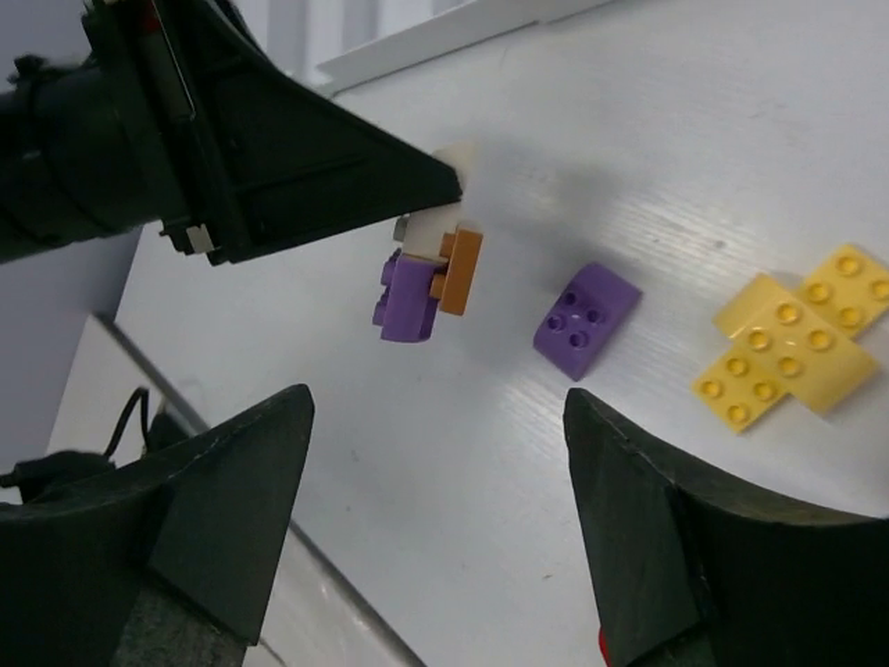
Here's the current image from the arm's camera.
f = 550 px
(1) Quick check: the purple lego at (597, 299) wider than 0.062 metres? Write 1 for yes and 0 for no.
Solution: 0
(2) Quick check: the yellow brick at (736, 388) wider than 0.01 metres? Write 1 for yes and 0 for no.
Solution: 1
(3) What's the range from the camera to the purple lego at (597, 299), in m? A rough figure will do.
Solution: It's roughly 0.29 metres from the lens.
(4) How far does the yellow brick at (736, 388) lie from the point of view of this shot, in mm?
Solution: About 257 millimetres from the camera.
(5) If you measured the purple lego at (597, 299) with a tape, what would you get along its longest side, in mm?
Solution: 59 millimetres.
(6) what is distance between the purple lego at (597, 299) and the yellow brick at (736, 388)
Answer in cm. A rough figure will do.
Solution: Around 8 centimetres, point to point.
